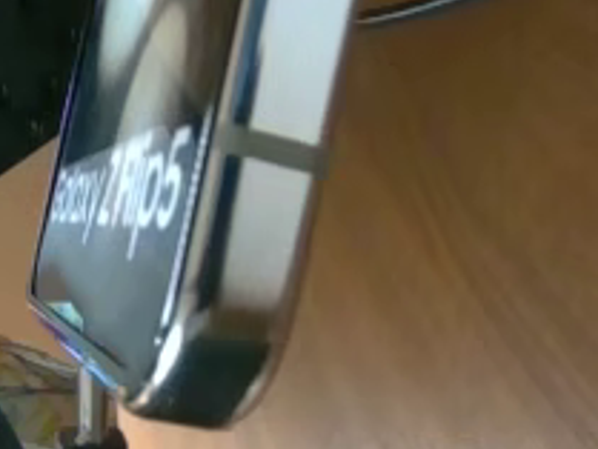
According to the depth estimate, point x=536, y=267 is 47.7 centimeters from the camera.
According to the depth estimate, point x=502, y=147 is 54.2 centimeters from the camera.
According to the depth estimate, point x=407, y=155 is 62.6 centimeters from the camera.
